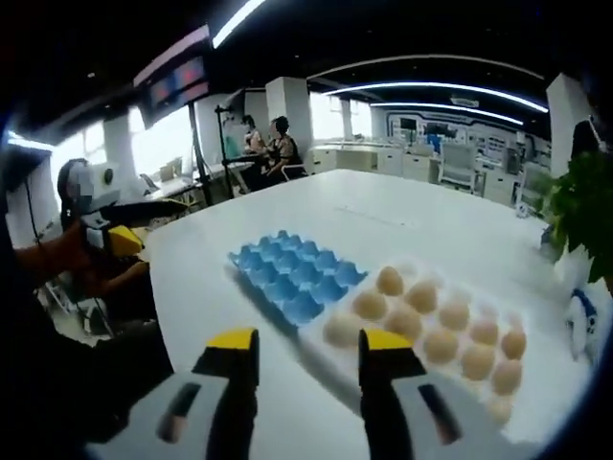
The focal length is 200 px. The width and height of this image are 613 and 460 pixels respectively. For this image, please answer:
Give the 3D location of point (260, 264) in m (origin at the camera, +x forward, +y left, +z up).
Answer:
(0.359, 0.090, -0.050)

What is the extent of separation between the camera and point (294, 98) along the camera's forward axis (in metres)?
3.821

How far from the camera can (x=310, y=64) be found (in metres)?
3.214

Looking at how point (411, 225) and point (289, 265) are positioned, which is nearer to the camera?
point (289, 265)

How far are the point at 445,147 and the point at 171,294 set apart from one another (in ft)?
9.123

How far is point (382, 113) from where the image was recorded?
5990 millimetres

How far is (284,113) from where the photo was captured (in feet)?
12.577

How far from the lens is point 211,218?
2.194ft

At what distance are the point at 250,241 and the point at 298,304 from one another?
26.9 cm

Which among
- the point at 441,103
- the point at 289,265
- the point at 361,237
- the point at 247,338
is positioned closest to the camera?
the point at 247,338

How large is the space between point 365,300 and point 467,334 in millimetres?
146

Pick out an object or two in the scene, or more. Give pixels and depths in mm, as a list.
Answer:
- egg tray [292, 273]: 312 mm
- white tray [322, 355]: 190 mm

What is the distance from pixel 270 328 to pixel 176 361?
154 mm

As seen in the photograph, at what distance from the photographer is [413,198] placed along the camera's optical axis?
694 millimetres

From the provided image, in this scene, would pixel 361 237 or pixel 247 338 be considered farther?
pixel 361 237

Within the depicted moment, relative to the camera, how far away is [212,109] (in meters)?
3.662

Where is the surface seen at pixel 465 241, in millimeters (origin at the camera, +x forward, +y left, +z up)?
(400, -400, -13)

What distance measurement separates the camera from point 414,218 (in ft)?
1.767
